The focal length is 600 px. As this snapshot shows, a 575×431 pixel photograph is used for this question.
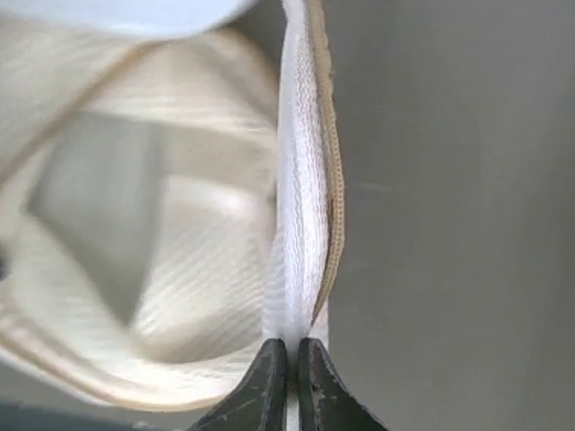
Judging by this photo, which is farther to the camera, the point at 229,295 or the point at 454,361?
the point at 454,361

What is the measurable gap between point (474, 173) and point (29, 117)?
0.208 m

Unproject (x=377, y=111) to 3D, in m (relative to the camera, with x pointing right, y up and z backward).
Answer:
(0.043, 0.049, -0.290)

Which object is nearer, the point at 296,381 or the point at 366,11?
the point at 296,381

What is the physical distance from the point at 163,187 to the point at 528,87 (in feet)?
0.603

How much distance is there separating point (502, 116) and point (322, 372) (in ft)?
0.727

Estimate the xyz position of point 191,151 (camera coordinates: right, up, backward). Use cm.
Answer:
(-4.3, 2.8, -27.3)

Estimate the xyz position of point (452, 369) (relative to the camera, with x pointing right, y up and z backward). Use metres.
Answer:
(0.088, -0.082, -0.306)

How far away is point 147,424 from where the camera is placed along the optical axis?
11.71 inches

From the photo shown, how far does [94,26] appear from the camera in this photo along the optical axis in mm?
175

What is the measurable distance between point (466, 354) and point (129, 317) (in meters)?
0.172

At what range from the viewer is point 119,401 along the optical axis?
0.271m

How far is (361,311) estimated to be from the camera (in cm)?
29.8

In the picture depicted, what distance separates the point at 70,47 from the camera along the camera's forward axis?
25.7 cm

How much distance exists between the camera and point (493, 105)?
0.294 metres

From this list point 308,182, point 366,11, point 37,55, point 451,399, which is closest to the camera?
point 308,182

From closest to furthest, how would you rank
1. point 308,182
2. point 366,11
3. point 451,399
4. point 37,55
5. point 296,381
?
point 296,381 → point 308,182 → point 37,55 → point 366,11 → point 451,399

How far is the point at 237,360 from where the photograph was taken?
0.271m

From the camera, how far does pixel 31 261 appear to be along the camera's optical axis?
0.888 ft

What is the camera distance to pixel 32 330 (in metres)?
0.268

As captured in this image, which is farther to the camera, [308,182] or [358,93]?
[358,93]

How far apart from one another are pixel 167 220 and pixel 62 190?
0.162 ft

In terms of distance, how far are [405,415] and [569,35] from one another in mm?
209
